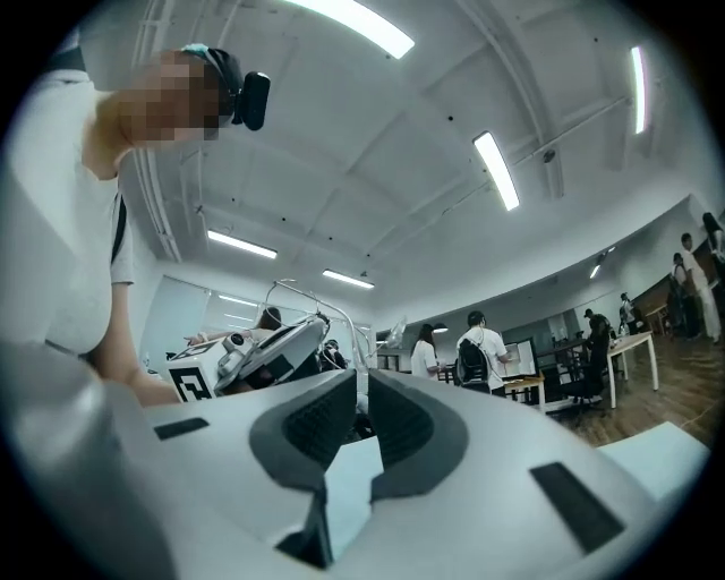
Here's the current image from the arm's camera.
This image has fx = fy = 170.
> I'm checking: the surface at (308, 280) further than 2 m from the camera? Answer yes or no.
yes
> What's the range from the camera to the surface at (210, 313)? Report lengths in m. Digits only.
2.99
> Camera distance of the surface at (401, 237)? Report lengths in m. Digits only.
3.52
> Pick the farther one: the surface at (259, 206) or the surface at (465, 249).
surface at (465, 249)
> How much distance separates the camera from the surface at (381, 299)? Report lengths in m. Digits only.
5.03
